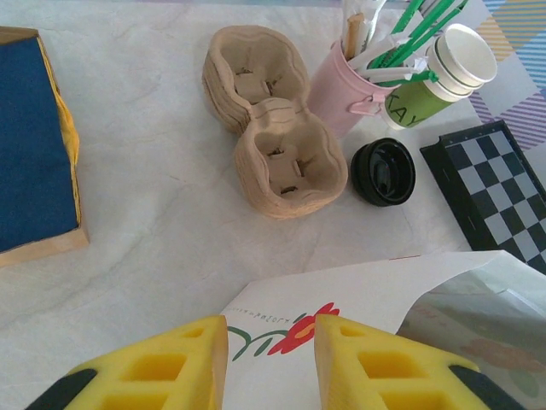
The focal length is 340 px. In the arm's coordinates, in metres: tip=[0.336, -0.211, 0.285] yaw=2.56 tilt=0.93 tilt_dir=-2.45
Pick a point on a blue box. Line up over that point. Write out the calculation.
Blue box: at (34, 145)
Going straight down, the gripper lands at: (166, 349)
Offset right in the picture ≈ -0.140 m
Offset up in the picture ≈ 0.169 m
Picture right, in the arm's axes = (cos(yaw), sin(yaw)) = (cos(2.56), sin(2.56)) = (-0.836, 0.549)
Picture up, in the arm's axes = (-sin(yaw), cos(yaw)) = (-0.549, -0.836)
Move = offset right × picture right + offset up × picture up = -0.140 × (-0.836, 0.549) + 0.169 × (-0.549, -0.836) = (0.024, -0.218) m
Goal = tip + move = (0.336, -0.211) + (0.024, -0.218) = (0.360, -0.429) m
Length of the move = √(0.024² + (-0.218)²) = 0.219 m
Lined up to begin with (within 0.02 m)? 0.219 ≥ 0.02, so no
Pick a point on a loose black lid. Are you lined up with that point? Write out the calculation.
Loose black lid: at (383, 171)
Going straight down, the gripper lands at: (166, 349)
Offset right in the picture ≈ 0.258 m
Offset up in the picture ≈ 0.225 m
Picture right, in the arm's axes = (cos(yaw), sin(yaw)) = (cos(2.56), sin(2.56)) = (-0.836, 0.549)
Picture up, in the arm's axes = (-sin(yaw), cos(yaw)) = (-0.549, -0.836)
Move = offset right × picture right + offset up × picture up = 0.258 × (-0.836, 0.549) + 0.225 × (-0.549, -0.836) = (-0.339, -0.046) m
Goal = tip + move = (0.336, -0.211) + (-0.339, -0.046) = (-0.003, -0.257) m
Length of the move = √((-0.339)² + (-0.046)²) = 0.342 m
Lined up (within 0.02 m)? 0.342 ≥ 0.02, so no
